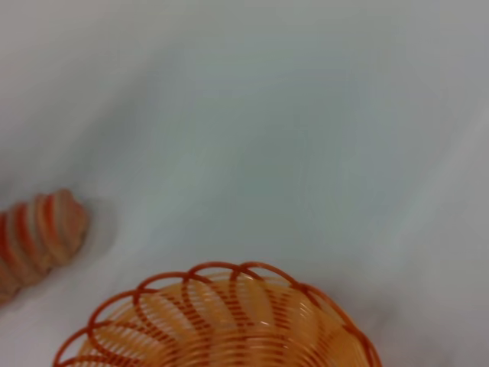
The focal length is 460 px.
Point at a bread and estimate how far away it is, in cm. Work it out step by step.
Position in the image: (34, 233)
Edge pixels: (10, 207), (51, 269)
Span in pixels = √((51 - 10)² + (269 - 207)²) = 74 px
Actual span ≈ 5.6 cm
Depth = focal length × actual span / span in pixels = 460 × 5.6 / 74 = 34.8 cm
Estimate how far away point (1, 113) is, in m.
0.464
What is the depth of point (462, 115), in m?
0.303
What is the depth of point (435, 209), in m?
0.279
